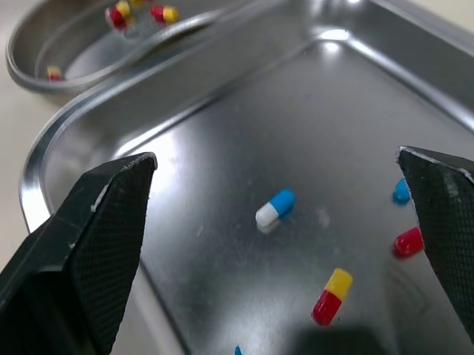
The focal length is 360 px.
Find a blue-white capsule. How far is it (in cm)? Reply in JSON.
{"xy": [267, 216], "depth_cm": 15.4}
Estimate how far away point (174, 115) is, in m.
0.200
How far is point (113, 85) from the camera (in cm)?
18.9
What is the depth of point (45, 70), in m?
0.236
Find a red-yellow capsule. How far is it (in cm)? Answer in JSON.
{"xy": [328, 304], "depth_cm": 13.1}
